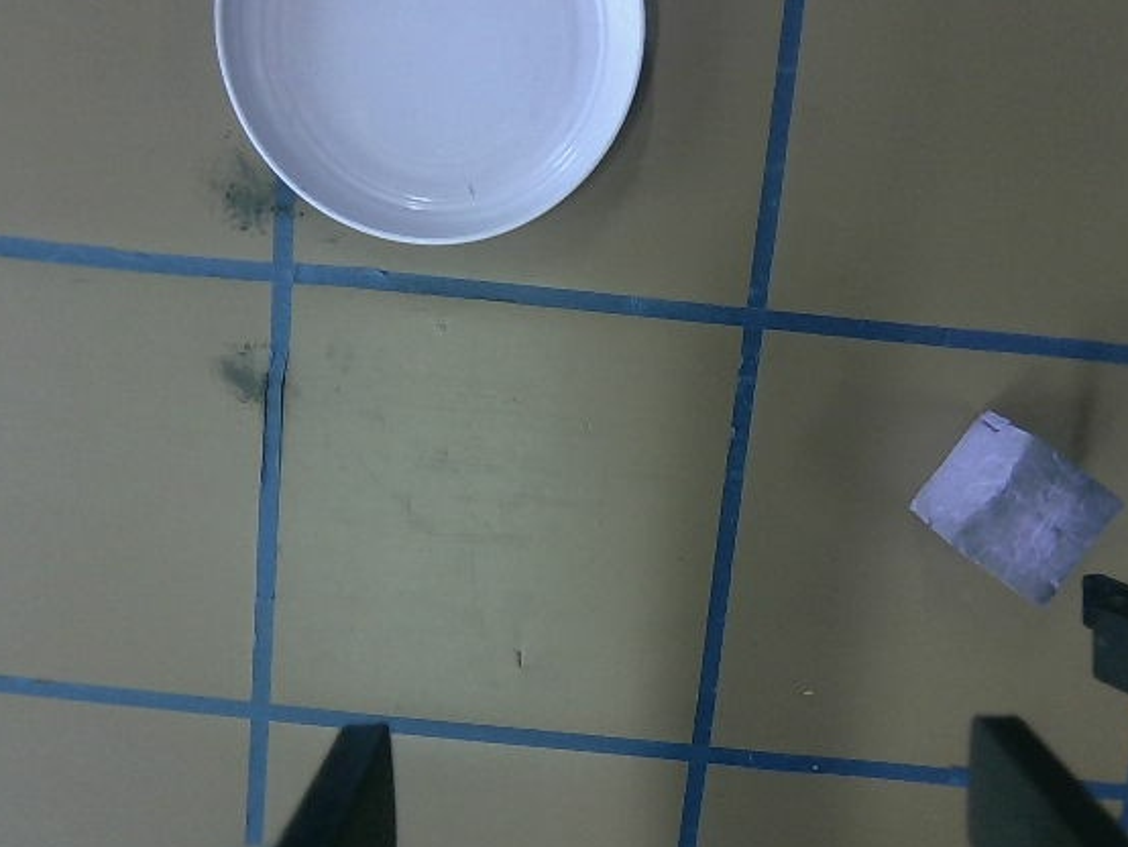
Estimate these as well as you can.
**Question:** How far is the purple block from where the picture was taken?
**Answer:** 43.1cm

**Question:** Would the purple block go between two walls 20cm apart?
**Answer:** Yes

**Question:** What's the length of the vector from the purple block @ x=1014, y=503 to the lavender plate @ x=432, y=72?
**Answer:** 34.3cm

